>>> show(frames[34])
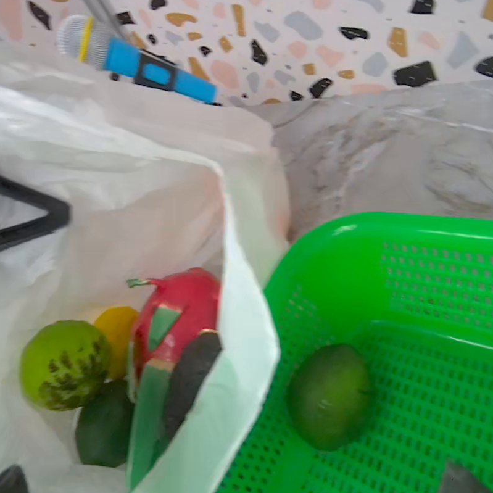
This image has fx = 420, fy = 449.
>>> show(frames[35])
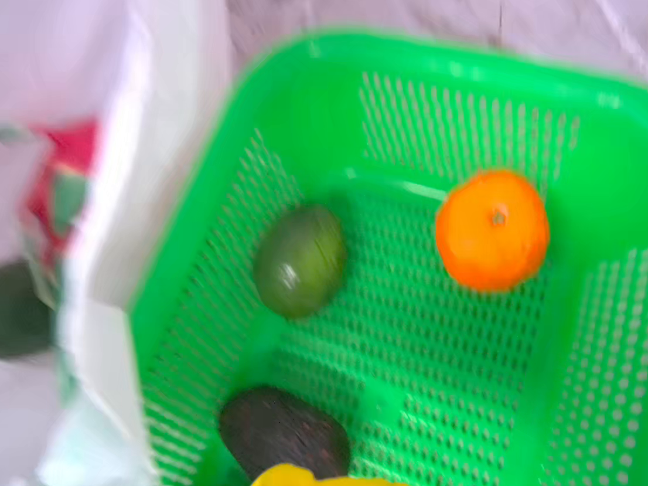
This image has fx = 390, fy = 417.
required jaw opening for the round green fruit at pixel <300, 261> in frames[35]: 6.2 cm
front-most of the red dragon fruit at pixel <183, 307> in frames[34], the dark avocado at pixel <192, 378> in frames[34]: the dark avocado
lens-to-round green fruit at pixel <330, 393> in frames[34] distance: 29.4 cm
